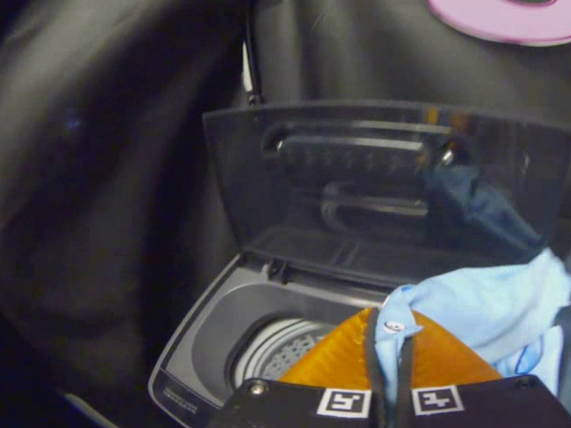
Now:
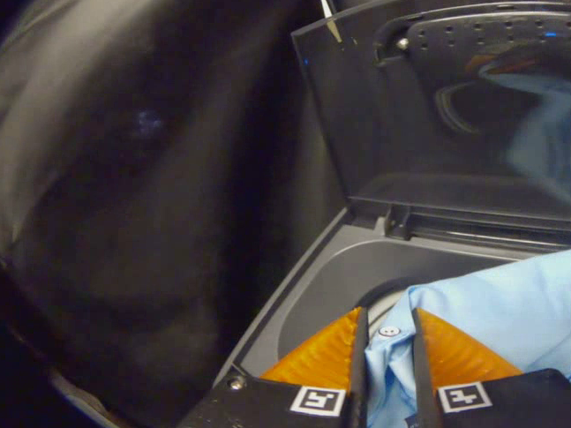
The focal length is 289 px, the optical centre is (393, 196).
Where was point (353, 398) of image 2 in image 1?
on the gripper
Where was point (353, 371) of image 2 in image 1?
on the gripper
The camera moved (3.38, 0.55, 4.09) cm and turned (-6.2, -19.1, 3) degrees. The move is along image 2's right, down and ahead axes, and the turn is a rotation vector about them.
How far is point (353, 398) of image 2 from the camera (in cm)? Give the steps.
In image 1: it moves with the camera, so can't triangulate
Depth by eye ≈ 6.6 cm
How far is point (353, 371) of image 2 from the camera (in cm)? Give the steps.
In image 1: it moves with the camera, so can't triangulate
Depth by eye ≈ 8.3 cm
